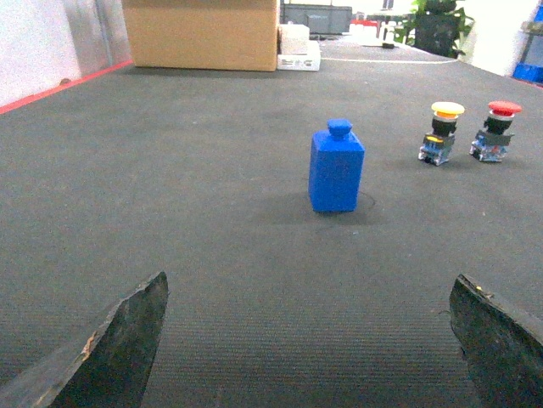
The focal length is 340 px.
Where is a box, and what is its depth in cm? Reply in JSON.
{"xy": [310, 61], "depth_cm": 112.3}
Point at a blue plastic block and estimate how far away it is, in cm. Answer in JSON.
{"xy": [336, 161], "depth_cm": 33.3}
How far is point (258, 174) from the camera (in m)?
0.438
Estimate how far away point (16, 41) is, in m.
0.735
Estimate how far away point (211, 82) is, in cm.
92.5
